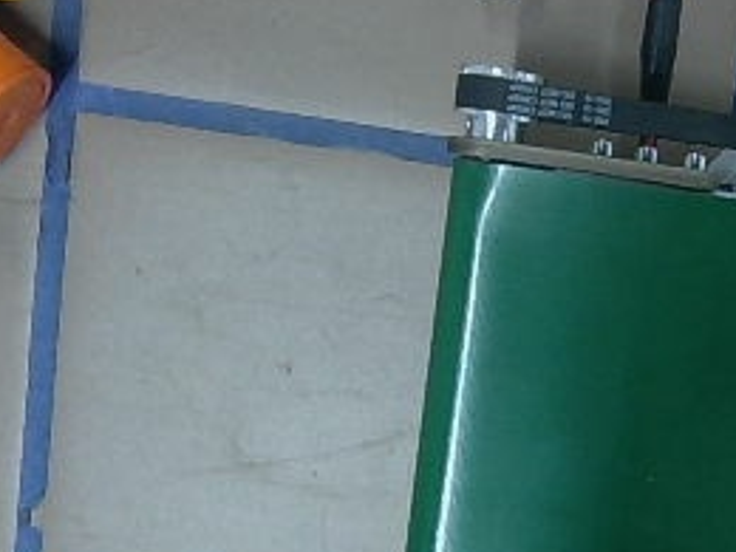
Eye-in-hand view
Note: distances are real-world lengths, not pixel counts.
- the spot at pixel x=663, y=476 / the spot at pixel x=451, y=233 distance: 10.0 centimeters.
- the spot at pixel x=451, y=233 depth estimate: 40.8 centimeters.
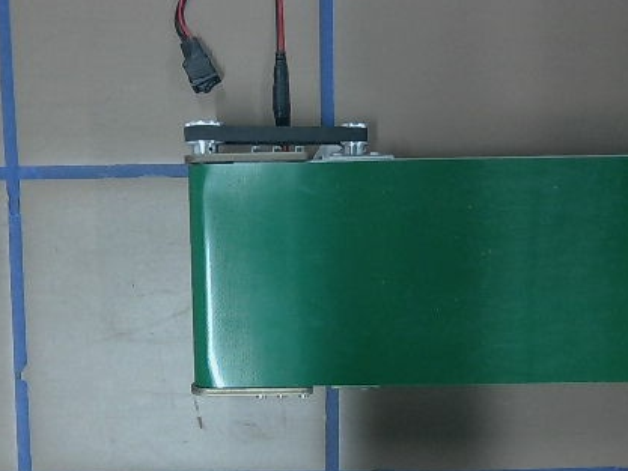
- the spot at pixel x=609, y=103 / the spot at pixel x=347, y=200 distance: 22.2 centimeters.
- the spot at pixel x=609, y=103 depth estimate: 52.6 centimeters.
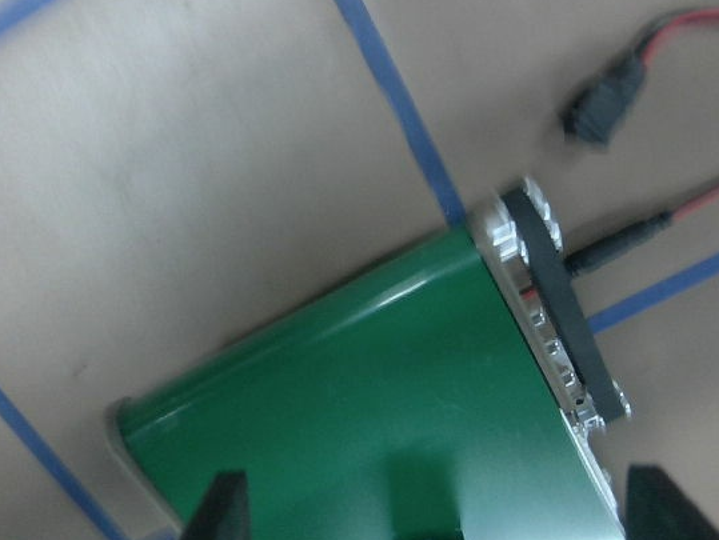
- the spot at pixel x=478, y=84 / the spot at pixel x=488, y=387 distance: 12.6 centimeters.
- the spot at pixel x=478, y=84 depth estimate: 26.0 centimeters.
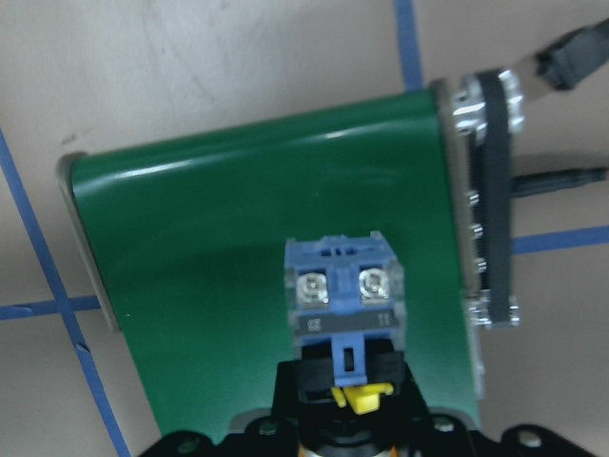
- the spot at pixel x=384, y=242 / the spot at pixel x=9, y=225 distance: 24.9 centimeters.
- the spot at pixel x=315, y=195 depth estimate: 17.0 centimeters.
